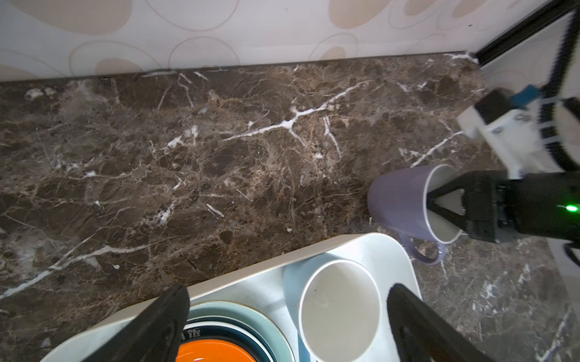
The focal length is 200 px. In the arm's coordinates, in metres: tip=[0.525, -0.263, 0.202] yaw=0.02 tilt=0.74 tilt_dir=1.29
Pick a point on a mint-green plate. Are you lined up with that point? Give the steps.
Mint-green plate: at (232, 309)
Where the gripper would land if lowered straight down: (249, 255)
Error right in the picture: about -0.019 m
Error up in the picture: about -0.052 m
Picture right, in the arm's axes = (cos(yaw), sin(yaw)) = (cos(0.02), sin(0.02)) = (1.000, 0.020)
Picture up, in the arm's axes = (-sin(yaw), cos(yaw)) = (-0.020, 1.000)
Move = error right * picture right + error up * picture up = -0.019 * (1.000, 0.020) + (-0.052) * (-0.020, 1.000) = (-0.018, -0.052) m
Target = tip + move = (0.525, -0.263) + (-0.018, -0.052) = (0.507, -0.315) m
Length of the move = sqrt((-0.018)^2 + (-0.052)^2) = 0.055 m
Lined up (within 0.02 m)? 0.055 >= 0.02, so no
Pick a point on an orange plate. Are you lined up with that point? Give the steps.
Orange plate: at (202, 350)
Where the gripper would land if lowered straight down: (249, 255)
Error right in the picture: about -0.048 m
Error up in the picture: about -0.076 m
Picture right, in the arm's axes = (cos(yaw), sin(yaw)) = (cos(0.02), sin(0.02)) = (1.000, 0.020)
Picture up, in the arm's axes = (-sin(yaw), cos(yaw)) = (-0.020, 1.000)
Move = error right * picture right + error up * picture up = -0.048 * (1.000, 0.020) + (-0.076) * (-0.020, 1.000) = (-0.046, -0.077) m
Target = tip + move = (0.525, -0.263) + (-0.046, -0.077) = (0.479, -0.340) m
Length of the move = sqrt((-0.046)^2 + (-0.077)^2) = 0.090 m
Lined up (within 0.02 m)? 0.090 >= 0.02, so no
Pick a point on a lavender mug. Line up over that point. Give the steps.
Lavender mug: at (397, 191)
Where the gripper would land if lowered straight down: (249, 255)
Error right in the picture: about 0.177 m
Error up in the picture: about 0.074 m
Picture right, in the arm's axes = (cos(yaw), sin(yaw)) = (cos(0.02), sin(0.02)) = (1.000, 0.020)
Picture up, in the arm's axes = (-sin(yaw), cos(yaw)) = (-0.020, 1.000)
Move = error right * picture right + error up * picture up = 0.177 * (1.000, 0.020) + 0.074 * (-0.020, 1.000) = (0.176, 0.078) m
Target = tip + move = (0.525, -0.263) + (0.176, 0.078) = (0.701, -0.185) m
Length of the move = sqrt(0.176^2 + 0.078^2) = 0.193 m
Lined up already (within 0.02 m)? 0.193 >= 0.02, so no
